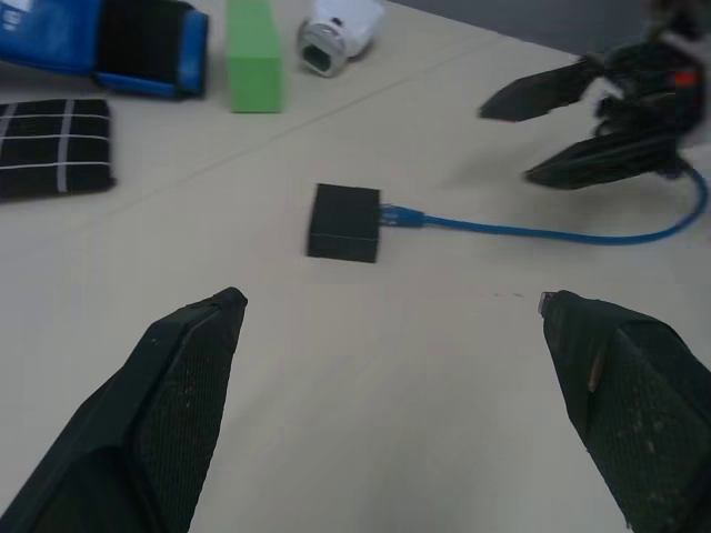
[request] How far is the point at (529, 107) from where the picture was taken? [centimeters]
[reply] 29.1 centimeters
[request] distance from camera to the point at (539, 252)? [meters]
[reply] 0.291 meters
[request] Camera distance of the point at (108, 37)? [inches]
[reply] 14.8 inches
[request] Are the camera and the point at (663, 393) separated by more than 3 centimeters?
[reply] yes
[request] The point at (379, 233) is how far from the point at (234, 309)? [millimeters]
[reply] 175 millimeters
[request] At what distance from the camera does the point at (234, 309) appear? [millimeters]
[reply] 97 millimeters
